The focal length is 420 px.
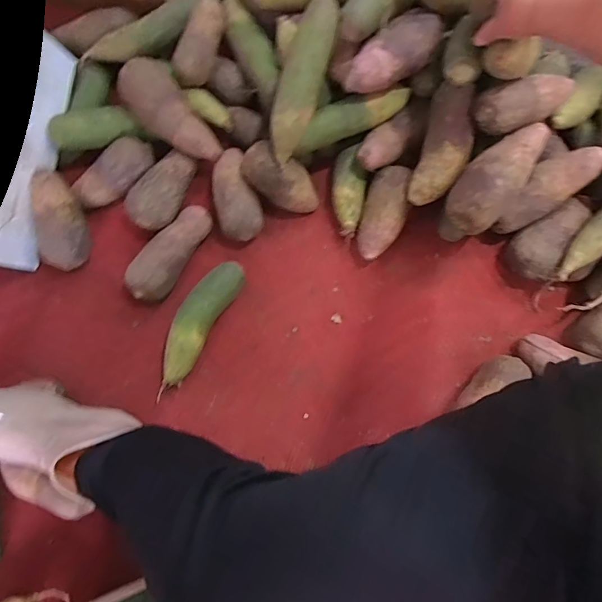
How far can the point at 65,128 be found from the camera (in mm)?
661

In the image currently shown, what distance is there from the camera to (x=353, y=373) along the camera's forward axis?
0.663 m

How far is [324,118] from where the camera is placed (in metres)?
0.616

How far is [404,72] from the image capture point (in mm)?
602

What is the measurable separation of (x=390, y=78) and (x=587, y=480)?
52.9 centimetres

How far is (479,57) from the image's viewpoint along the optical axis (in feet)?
1.843

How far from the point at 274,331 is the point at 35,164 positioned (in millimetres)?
452

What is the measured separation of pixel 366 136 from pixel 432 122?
100mm

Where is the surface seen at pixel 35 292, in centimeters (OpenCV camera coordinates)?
(-44.4, -1.5, 71.0)

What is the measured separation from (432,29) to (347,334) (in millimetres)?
450

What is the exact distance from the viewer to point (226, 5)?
0.687 m

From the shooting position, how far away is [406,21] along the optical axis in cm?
57.6

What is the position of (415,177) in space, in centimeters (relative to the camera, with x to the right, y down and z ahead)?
(16.9, -18.2, 62.6)

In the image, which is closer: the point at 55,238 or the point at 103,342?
the point at 55,238

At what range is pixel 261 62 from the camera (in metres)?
0.654

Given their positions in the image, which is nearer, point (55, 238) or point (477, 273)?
point (55, 238)

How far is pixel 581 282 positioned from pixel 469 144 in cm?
27.4

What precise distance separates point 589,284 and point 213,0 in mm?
730

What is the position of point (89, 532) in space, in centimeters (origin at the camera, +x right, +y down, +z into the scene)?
(-29.2, 31.9, 58.4)

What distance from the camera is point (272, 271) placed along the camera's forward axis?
694 mm

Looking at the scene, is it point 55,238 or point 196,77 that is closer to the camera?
point 55,238
